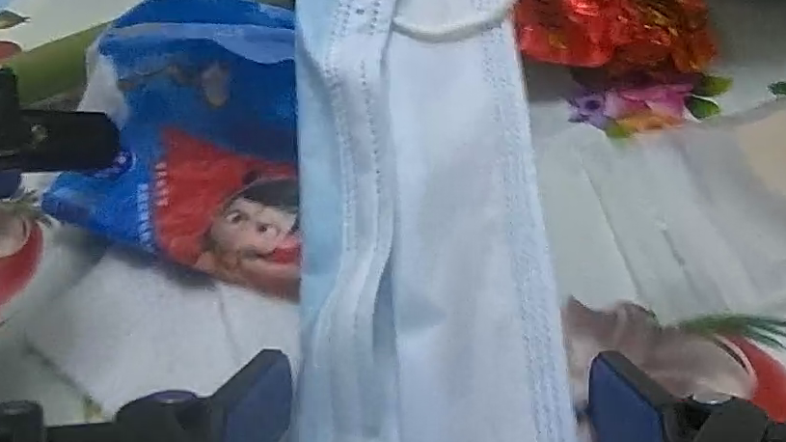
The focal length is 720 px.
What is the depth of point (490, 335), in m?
0.168
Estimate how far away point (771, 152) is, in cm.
21.1
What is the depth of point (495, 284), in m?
0.173
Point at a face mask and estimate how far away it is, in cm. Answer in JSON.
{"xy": [431, 434], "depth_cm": 15.7}
